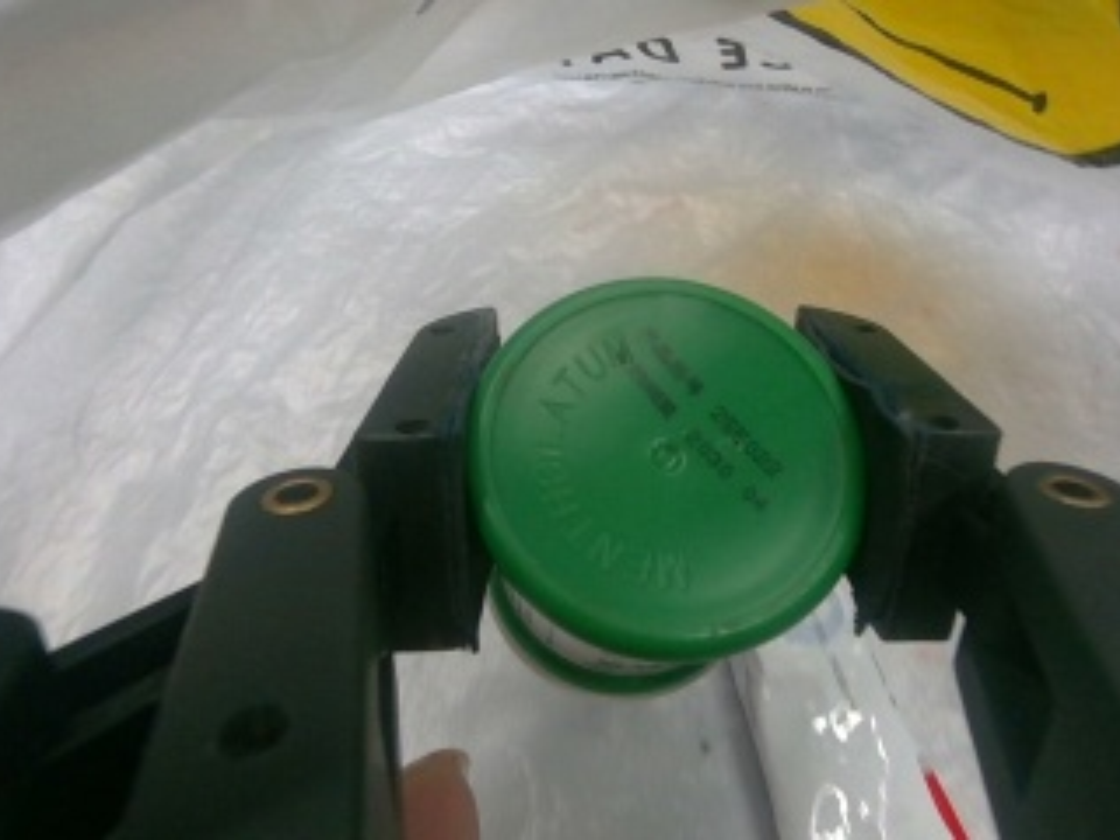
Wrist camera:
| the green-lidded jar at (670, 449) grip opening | 4.5 cm |
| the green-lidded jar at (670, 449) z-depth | 8.7 cm |
